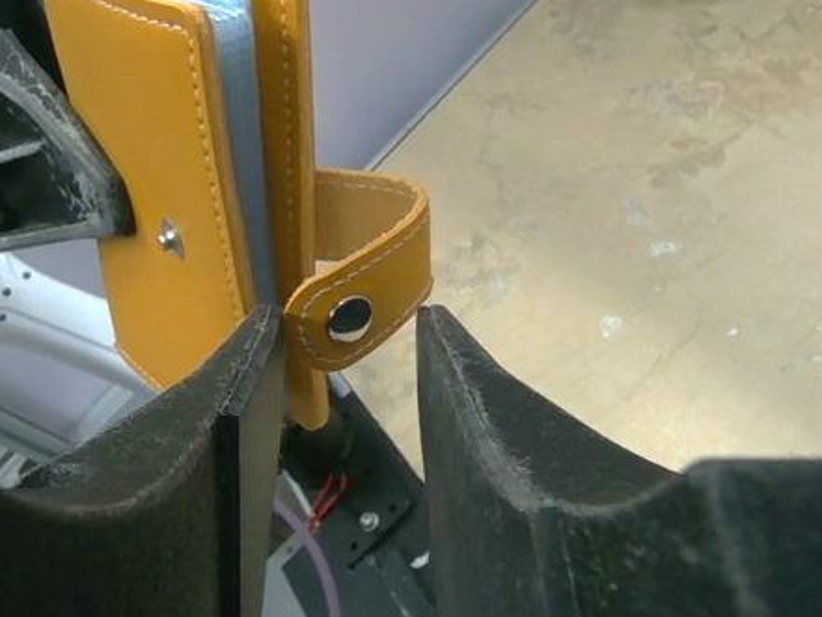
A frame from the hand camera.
lateral delta fingertips to the card holder seen at x=178, y=151
[cm]
left 3.1
Along the gripper's forward direction, how far do the fingertips have left to the card holder seen at x=178, y=151, in cm? Leave out the unit.
2.2
How big is the gap between the gripper tips and the shiny metal snap seen at x=351, y=319, in cm? Leave out the unit.
0.2
